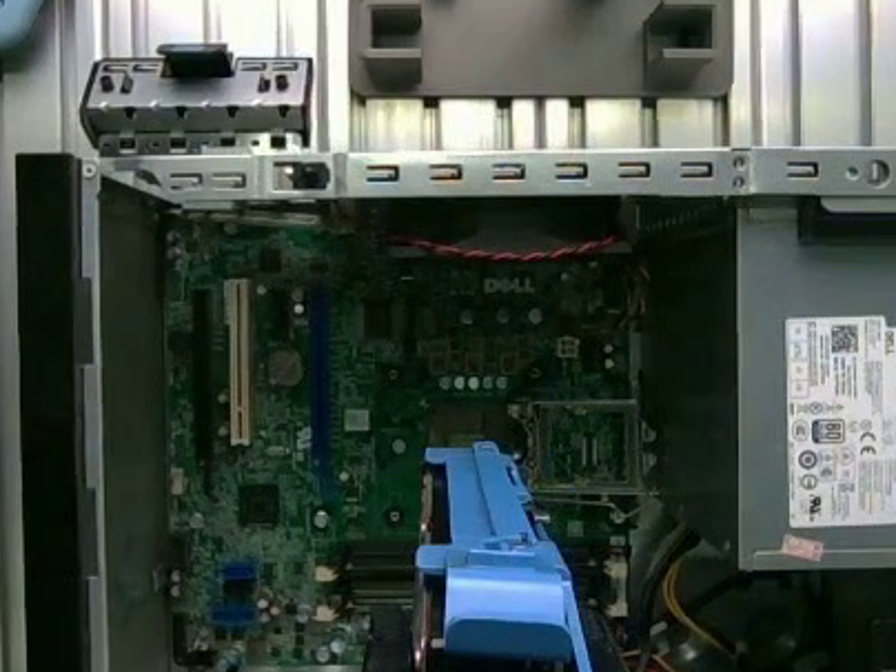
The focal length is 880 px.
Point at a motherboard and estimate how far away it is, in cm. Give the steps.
Position in the image: (336, 351)
Opposite edges: (170, 445), (645, 440)
Apparent span = √((645 - 170)² + (445 - 440)²) = 475 px
Real span ≈ 24.6 cm
Distance = focal length · real span / apparent span = 880 · 24.6 / 475 = 45.6 cm
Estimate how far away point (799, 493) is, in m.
0.323
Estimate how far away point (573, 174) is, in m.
0.306
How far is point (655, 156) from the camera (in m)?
0.306
